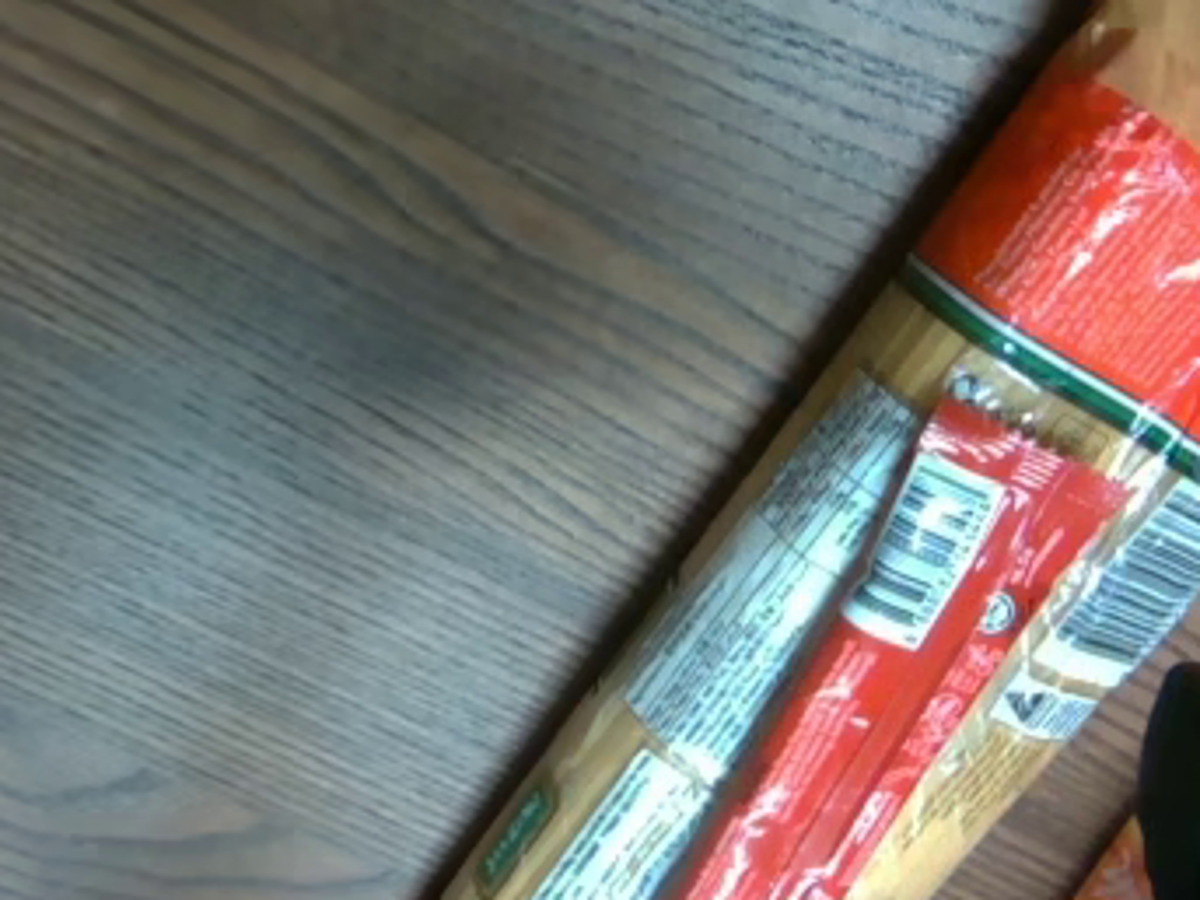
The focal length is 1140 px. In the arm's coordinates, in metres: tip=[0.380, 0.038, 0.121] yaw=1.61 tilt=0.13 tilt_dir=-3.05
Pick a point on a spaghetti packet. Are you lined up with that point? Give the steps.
Spaghetti packet: pixel (1184, 271)
Spot straight below the gripper: (527, 286)
Gap right in the picture: about 0.105 m
Gap up in the picture: about 0.014 m
Picture right, in the arm's axes = (cos(yaw), sin(yaw)) = (cos(1.61), sin(1.61)) = (-0.039, 0.999)
Picture up, in the arm's axes = (-sin(yaw), cos(yaw)) = (-0.999, -0.039)
Move = gap right * picture right + gap up * picture up = 0.105 * (-0.039, 0.999) + 0.014 * (-0.999, -0.039) = (-0.018, 0.104) m
New position = tip + move = (0.380, 0.038) + (-0.018, 0.104) = (0.362, 0.142) m
Length of the move = sqrt((-0.018)^2 + 0.104^2) = 0.106 m
Lined up (within 0.02 m)? 0.106 >= 0.02, so no
